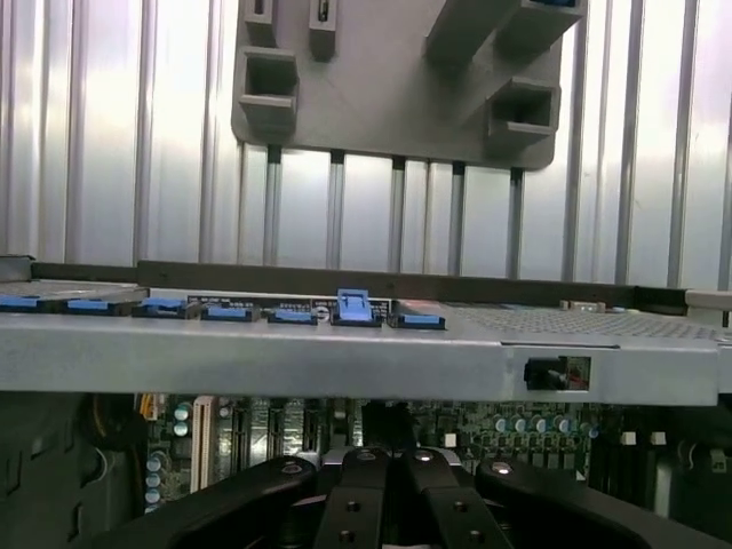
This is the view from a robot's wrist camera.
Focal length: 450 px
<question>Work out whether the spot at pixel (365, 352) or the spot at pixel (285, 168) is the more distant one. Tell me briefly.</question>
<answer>The spot at pixel (285, 168) is more distant.</answer>
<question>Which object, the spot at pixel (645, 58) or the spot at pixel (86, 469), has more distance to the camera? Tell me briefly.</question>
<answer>The spot at pixel (645, 58) is the more distant one.</answer>
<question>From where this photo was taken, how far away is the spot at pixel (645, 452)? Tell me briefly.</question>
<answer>Somewhere near 288 mm.</answer>
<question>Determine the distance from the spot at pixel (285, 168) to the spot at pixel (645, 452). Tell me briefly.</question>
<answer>295 mm or so.</answer>
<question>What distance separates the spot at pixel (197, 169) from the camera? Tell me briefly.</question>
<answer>Depth: 277 mm.</answer>
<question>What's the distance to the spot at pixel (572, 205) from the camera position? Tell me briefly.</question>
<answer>305 mm from the camera.</answer>
